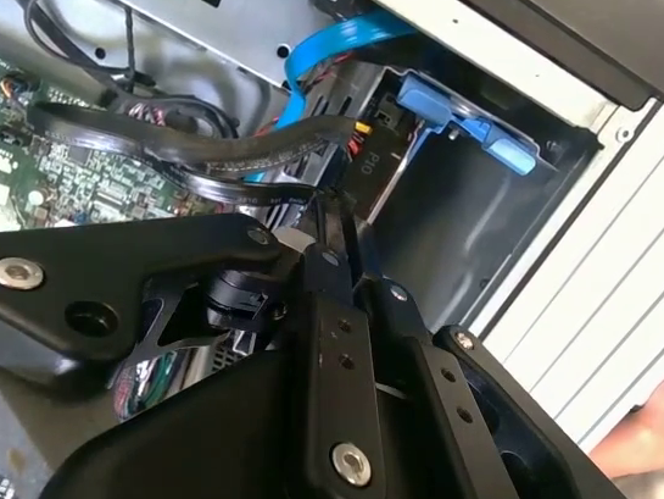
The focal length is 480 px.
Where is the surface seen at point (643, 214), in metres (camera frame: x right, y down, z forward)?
(0.211, -0.024, 0.330)

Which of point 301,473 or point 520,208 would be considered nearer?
point 301,473

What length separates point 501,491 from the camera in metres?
0.07

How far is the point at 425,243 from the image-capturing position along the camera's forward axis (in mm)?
226

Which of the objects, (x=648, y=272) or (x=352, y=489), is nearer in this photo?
(x=352, y=489)

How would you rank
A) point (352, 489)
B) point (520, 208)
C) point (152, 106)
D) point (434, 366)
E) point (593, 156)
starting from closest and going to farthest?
point (352, 489) < point (434, 366) < point (593, 156) < point (520, 208) < point (152, 106)

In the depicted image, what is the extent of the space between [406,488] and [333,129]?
11.0 cm

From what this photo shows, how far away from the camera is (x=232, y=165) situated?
0.14 meters

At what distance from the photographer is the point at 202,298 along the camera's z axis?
10.7cm

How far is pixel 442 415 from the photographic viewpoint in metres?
0.08

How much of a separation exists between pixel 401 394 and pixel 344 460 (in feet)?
0.10

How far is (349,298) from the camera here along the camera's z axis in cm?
10.9

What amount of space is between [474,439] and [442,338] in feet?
0.13

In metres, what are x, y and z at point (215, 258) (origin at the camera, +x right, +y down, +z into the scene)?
(-0.024, 0.002, 0.099)

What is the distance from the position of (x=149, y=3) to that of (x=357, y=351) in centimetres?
16.6

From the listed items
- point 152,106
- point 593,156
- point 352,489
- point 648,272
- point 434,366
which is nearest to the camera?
point 352,489

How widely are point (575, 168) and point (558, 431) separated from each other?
8.6cm

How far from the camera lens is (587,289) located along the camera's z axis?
352mm

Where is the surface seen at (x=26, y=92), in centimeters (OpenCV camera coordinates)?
(-17.1, -8.8, 26.2)

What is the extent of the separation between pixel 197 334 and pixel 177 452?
0.04 m

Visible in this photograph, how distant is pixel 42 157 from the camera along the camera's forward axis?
0.907ft

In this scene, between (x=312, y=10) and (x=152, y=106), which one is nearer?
(x=312, y=10)

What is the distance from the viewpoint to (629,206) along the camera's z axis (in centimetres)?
32.7
